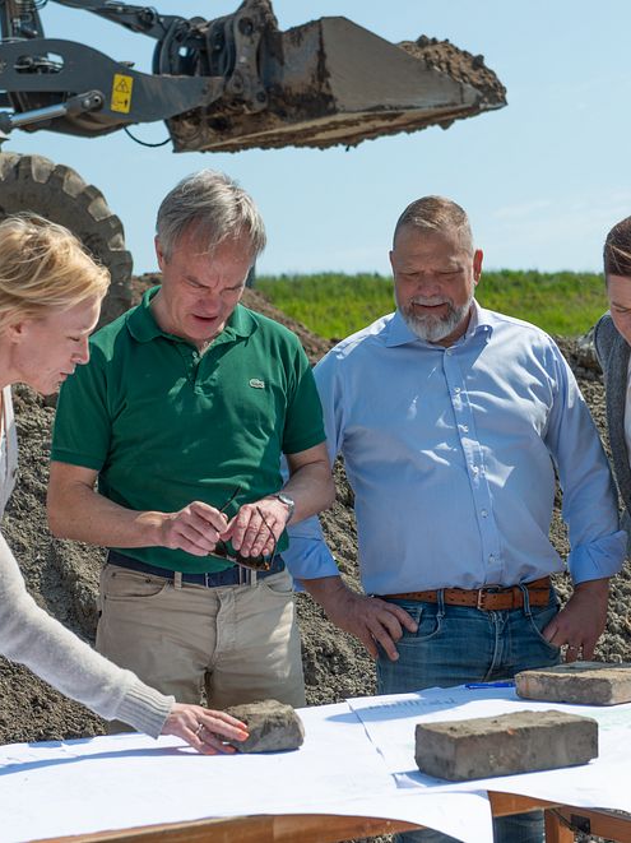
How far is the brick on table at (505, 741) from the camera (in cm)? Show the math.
Edges: (414, 756), (598, 733)
Actual span: about 33.2 cm
Apparent span = sqrt((598 - 414)^2 + (756 - 733)^2) = 185 px
Focal length: about 1290 px
Distance from the camera = focal length * actual span / apparent span = 1290 * 33.2 / 185 = 231.5 cm
